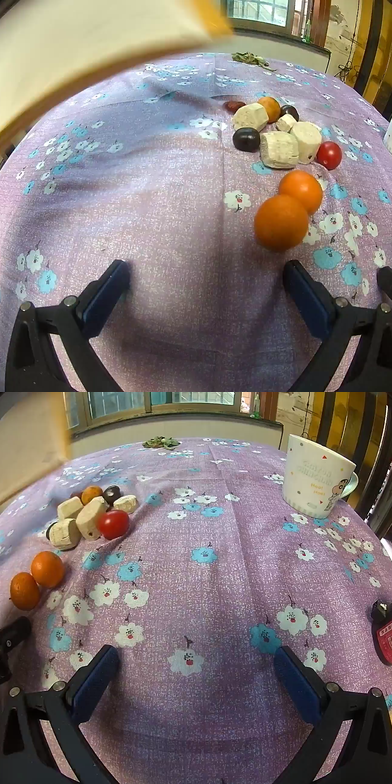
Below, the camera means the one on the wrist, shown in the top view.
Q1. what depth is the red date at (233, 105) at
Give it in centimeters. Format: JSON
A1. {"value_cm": 20.4}

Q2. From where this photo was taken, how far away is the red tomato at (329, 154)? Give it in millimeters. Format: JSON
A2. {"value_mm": 143}

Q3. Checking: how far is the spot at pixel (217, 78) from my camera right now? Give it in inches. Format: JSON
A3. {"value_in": 12.3}

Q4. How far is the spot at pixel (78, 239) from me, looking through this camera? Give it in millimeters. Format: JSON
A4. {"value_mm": 122}

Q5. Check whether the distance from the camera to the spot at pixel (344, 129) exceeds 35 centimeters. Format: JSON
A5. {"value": false}

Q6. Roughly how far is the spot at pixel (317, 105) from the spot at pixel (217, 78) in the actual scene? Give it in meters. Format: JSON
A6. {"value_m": 0.199}

